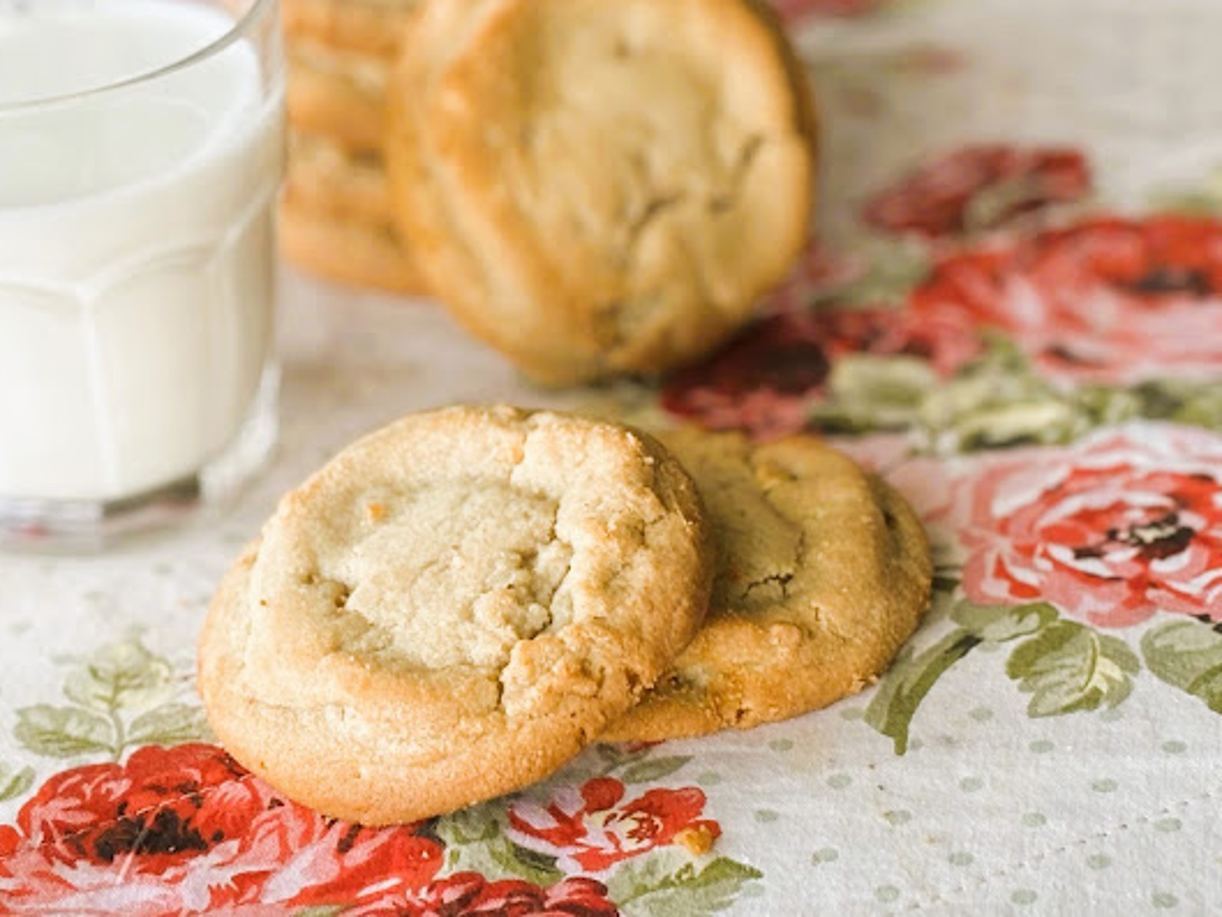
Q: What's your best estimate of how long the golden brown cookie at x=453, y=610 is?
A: about 7.4 centimeters
